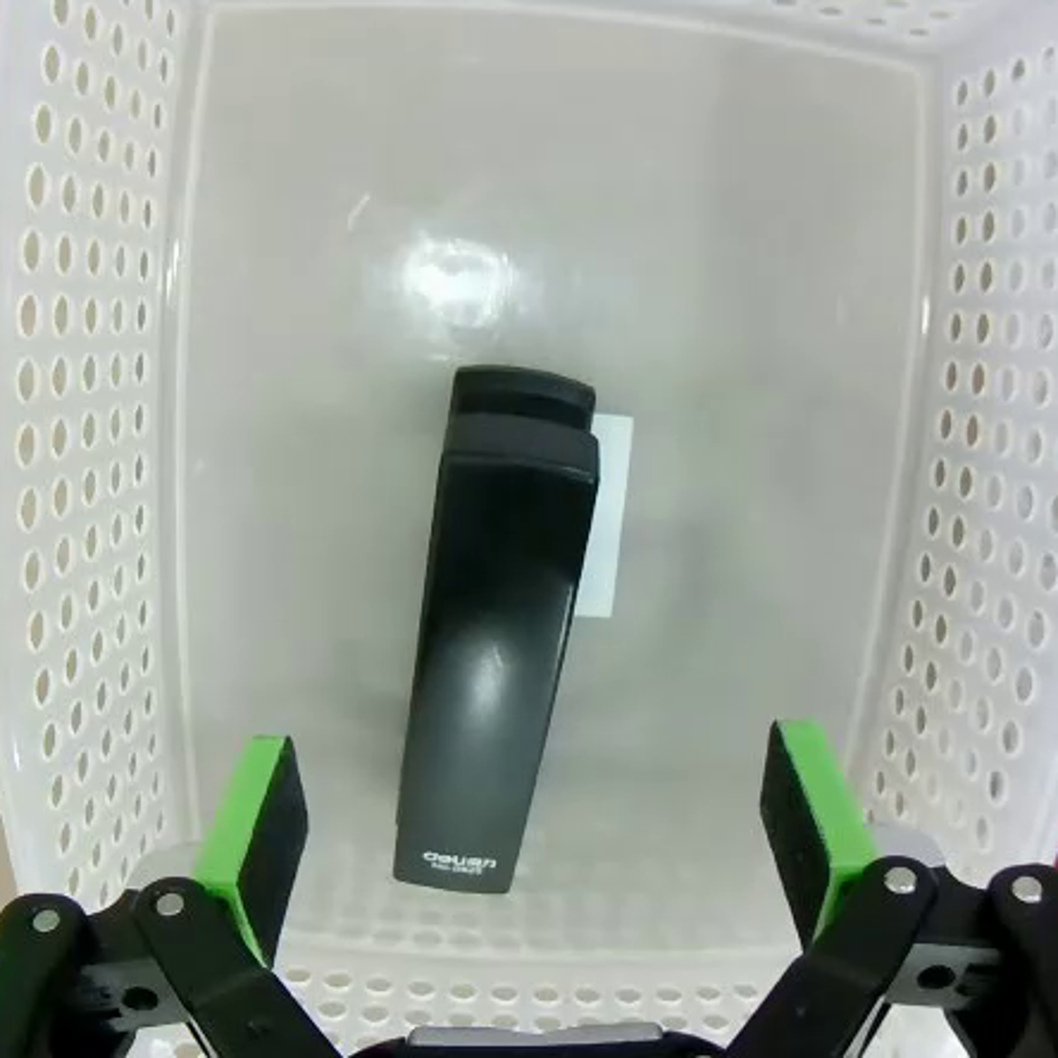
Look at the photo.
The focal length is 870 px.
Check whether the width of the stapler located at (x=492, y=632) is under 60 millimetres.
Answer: yep
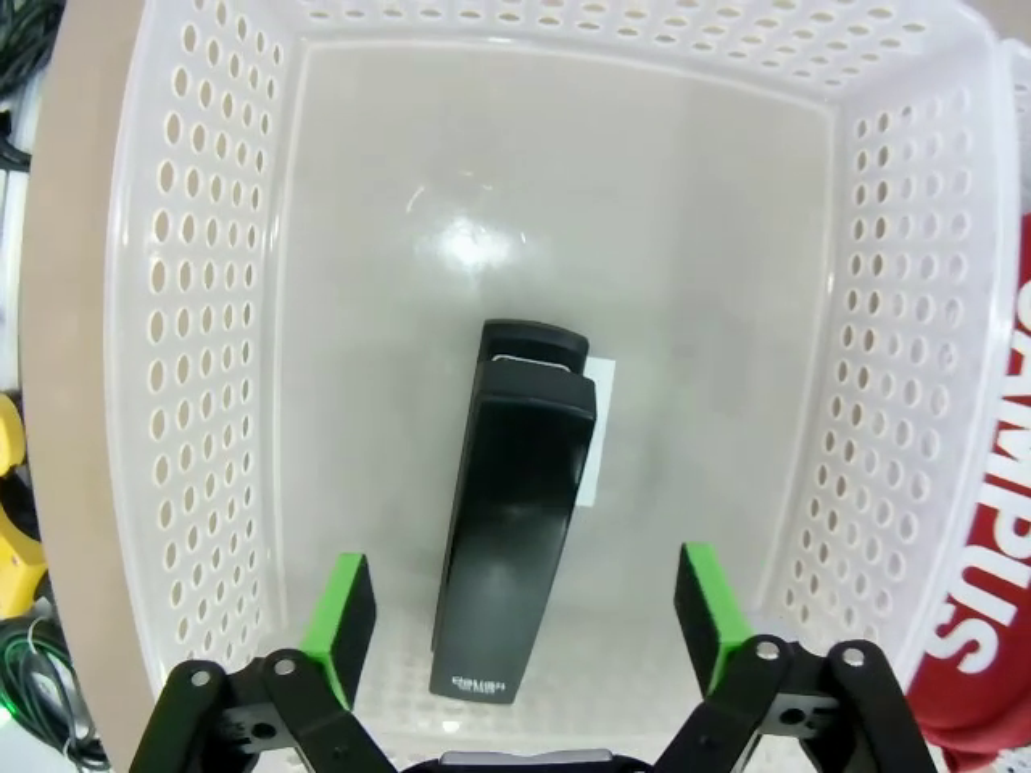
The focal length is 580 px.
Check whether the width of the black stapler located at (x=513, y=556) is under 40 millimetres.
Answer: yep
